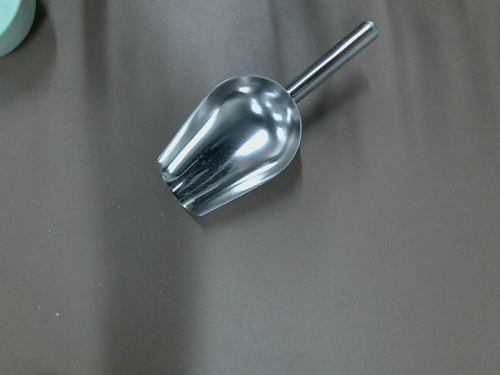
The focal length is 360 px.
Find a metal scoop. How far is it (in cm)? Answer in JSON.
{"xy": [238, 140], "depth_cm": 33.2}
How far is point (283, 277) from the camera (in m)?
0.349
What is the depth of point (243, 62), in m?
0.364
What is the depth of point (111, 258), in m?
0.354
